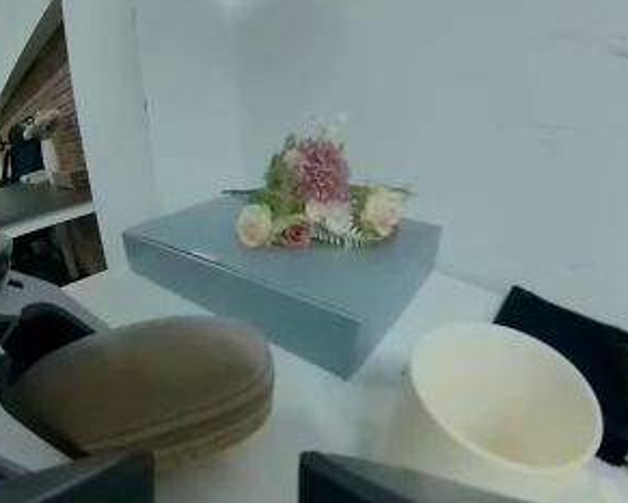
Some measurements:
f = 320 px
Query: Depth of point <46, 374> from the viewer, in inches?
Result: ~4.5 inches
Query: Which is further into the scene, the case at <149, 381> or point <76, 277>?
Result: point <76, 277>
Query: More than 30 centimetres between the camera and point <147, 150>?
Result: yes
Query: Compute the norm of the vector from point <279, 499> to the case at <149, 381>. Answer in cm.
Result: ~10.2 centimetres
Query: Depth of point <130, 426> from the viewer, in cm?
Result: ~10.8 centimetres
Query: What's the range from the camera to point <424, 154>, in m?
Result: ~0.443 metres
